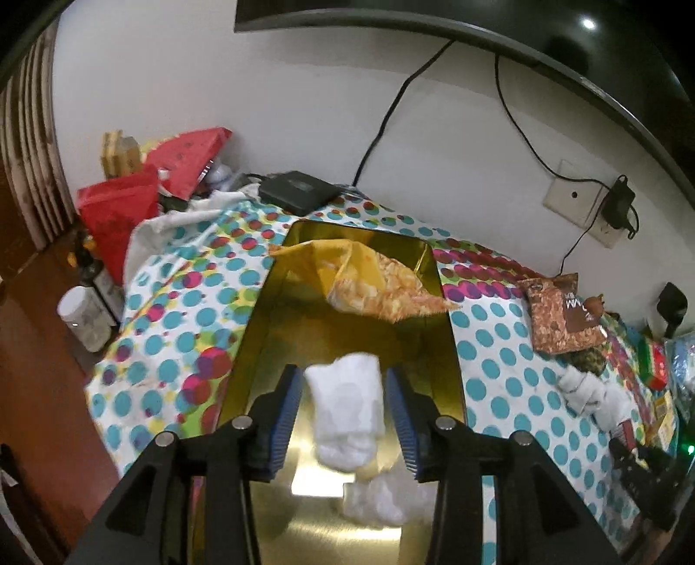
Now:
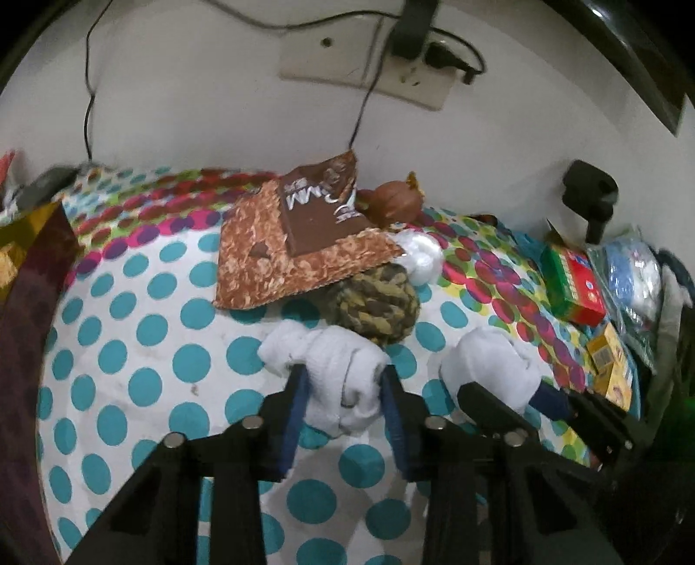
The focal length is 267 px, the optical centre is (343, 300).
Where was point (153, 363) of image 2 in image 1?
[514, 375]
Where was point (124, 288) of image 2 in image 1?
[479, 326]
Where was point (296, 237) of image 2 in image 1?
[569, 322]
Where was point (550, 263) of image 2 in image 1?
[643, 348]
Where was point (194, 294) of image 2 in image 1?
[521, 340]
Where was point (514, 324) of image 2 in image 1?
[624, 381]
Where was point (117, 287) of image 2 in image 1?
[473, 324]
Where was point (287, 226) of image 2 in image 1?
[566, 316]
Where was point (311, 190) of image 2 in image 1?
[576, 301]
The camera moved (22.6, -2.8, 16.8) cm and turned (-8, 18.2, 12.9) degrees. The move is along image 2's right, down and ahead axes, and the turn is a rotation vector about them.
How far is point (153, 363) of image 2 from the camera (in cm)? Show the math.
Match in image 1: (514, 375)
Lens distortion: too large to triangulate
Depth by eye ≈ 12.7 cm
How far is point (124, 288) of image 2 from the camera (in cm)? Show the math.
Match in image 1: (479, 326)
Lens distortion: too large to triangulate
Depth by eye ≈ 14.9 cm
